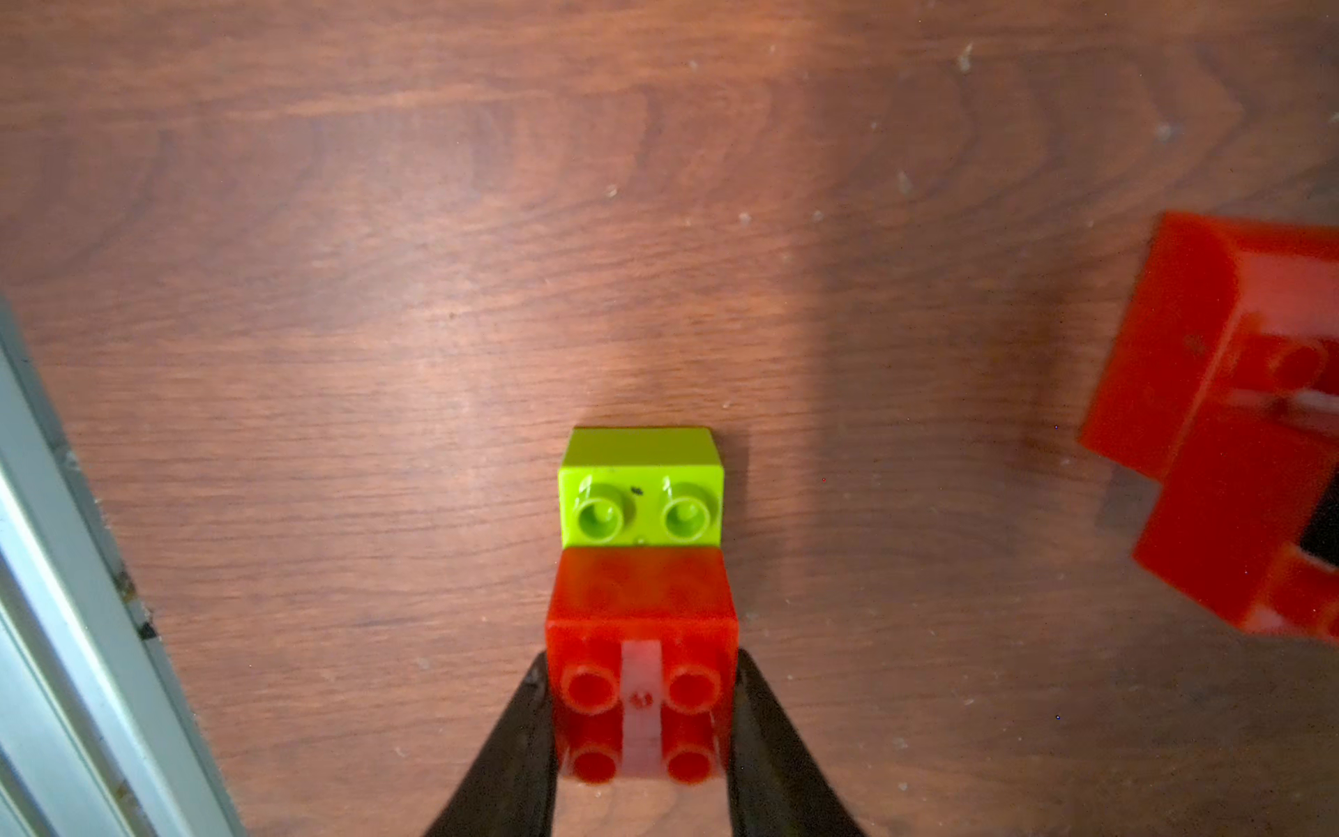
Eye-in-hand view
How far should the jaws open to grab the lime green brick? 1.3 inches
